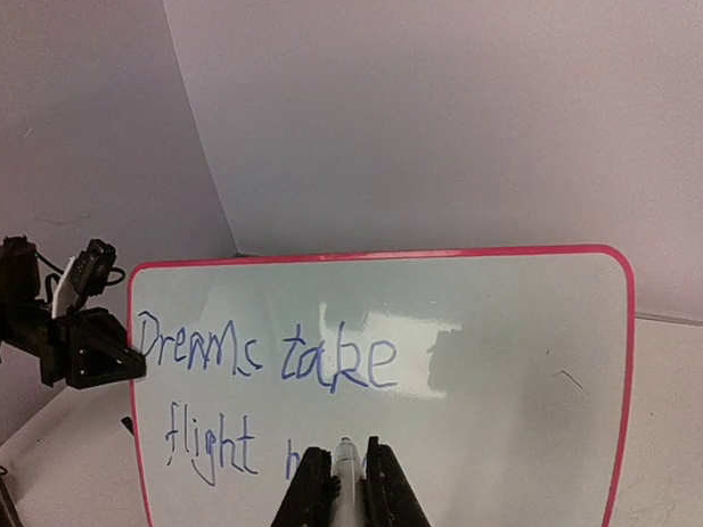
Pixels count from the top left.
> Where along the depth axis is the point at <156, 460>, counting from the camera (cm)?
about 31.7 cm
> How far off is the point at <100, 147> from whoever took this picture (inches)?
about 25.4 in
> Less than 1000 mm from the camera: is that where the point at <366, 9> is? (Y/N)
Y
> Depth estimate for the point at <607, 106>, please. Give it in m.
about 0.410 m
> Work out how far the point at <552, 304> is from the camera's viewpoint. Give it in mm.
about 229 mm
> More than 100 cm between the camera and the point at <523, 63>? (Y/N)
N
